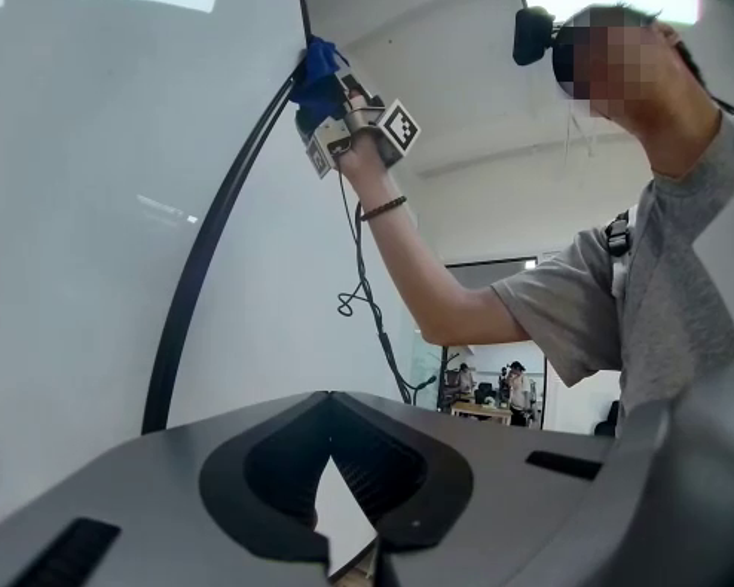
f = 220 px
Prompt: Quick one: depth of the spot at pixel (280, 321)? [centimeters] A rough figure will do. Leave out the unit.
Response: 61

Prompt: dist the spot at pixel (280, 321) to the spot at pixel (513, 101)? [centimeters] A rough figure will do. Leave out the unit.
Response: 253

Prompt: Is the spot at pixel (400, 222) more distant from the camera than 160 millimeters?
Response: Yes.

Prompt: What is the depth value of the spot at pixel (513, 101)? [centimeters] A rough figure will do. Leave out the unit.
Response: 146

